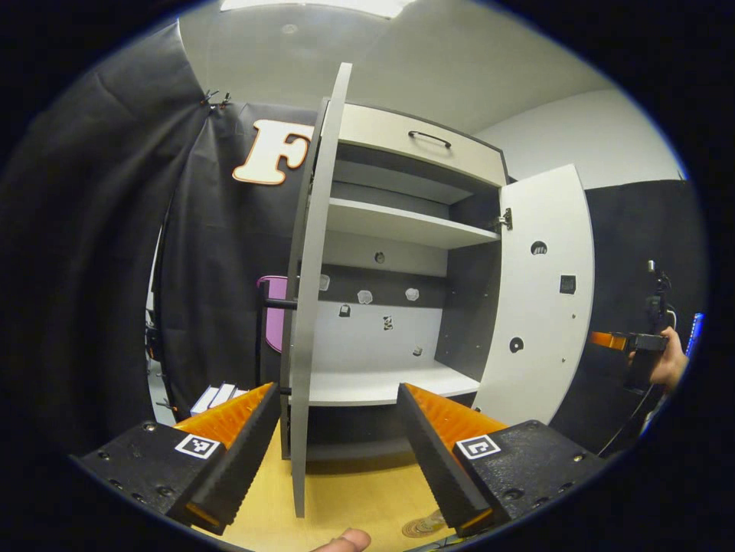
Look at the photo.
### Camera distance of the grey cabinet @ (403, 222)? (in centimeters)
56.0 centimeters.

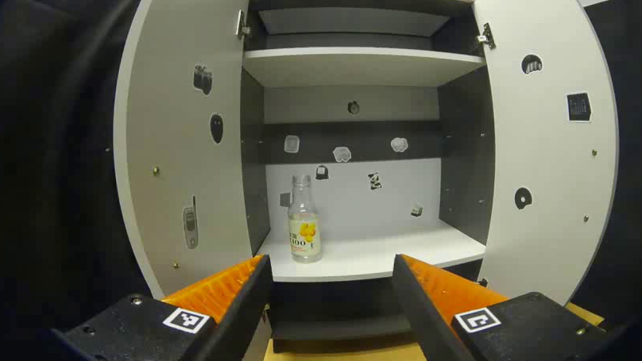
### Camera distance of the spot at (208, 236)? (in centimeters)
26.6 centimeters.

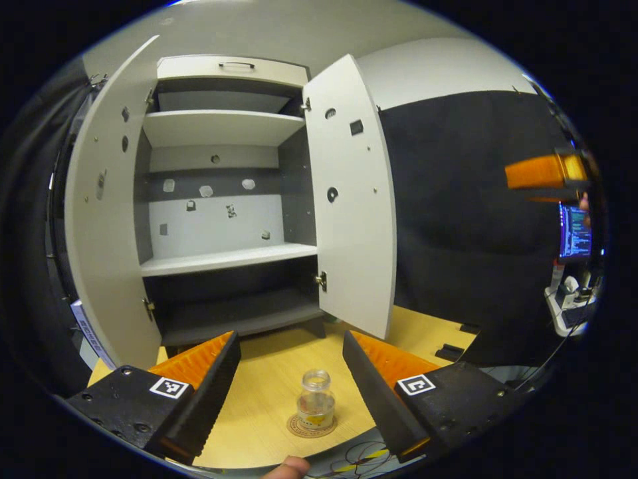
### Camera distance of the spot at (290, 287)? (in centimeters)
78.2 centimeters.

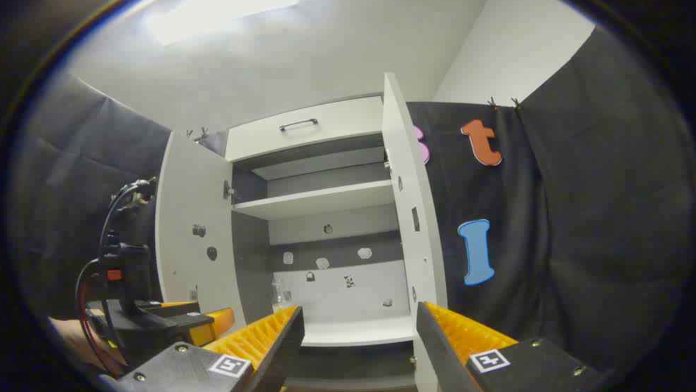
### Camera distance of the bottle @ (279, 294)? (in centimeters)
76.6 centimeters.

